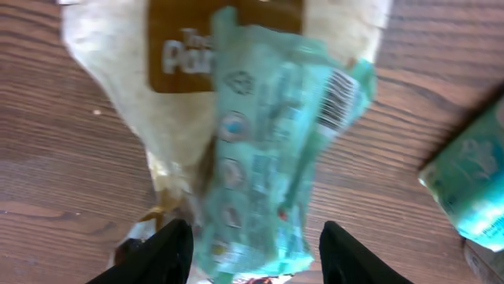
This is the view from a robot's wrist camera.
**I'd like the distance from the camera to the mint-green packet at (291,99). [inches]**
Estimated at 4.1in.

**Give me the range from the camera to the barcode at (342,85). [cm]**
Estimated at 10.7cm.

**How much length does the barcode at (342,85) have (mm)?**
I'd say 24mm.

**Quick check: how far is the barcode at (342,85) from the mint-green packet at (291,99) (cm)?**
It comes to 2.3cm.

